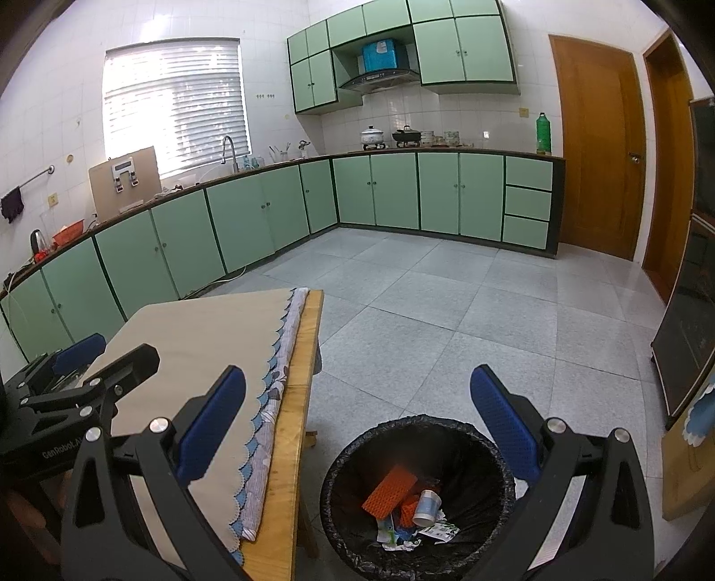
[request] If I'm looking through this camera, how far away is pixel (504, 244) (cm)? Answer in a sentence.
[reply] The distance from the camera to pixel (504, 244) is 188.7 centimetres.
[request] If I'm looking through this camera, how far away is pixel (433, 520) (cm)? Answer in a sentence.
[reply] The distance from the camera to pixel (433, 520) is 42.0 centimetres.
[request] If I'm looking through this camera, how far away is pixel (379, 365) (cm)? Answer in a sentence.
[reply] The distance from the camera to pixel (379, 365) is 104.3 centimetres.
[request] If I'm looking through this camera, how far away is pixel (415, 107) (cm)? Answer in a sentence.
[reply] The distance from the camera to pixel (415, 107) is 218.4 centimetres.
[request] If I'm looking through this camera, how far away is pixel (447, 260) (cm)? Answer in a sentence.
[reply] The distance from the camera to pixel (447, 260) is 182.0 centimetres.
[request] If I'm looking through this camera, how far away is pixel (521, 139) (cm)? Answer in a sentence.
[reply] The distance from the camera to pixel (521, 139) is 178.5 centimetres.
